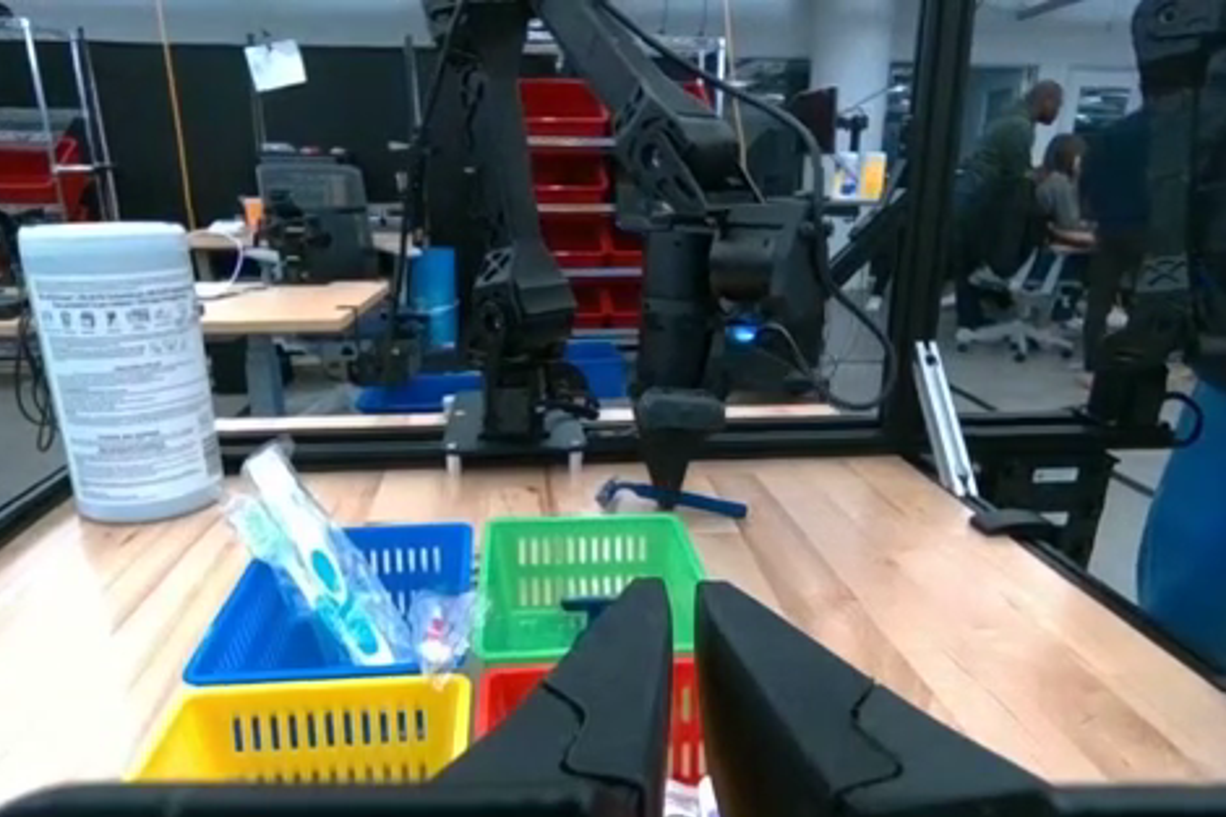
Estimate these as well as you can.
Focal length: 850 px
Operator: How long is the white cylindrical container at pixel <110, 272> physically in centimeters? Format: JSON
Robot: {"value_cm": 21.0}
Operator: What's the depth of the white cylindrical container at pixel <110, 272> in this frame in centimeters? Format: JSON
Robot: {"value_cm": 57.3}
Operator: i need the depth for the blue basket at pixel <262, 648>
Measure in centimeters. Format: JSON
Robot: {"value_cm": 38.8}
Operator: Please give distance of the white cylindrical container at pixel <110, 272> from the blue basket at pixel <262, 648>. Measure in centimeters. Format: JSON
Robot: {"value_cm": 33.9}
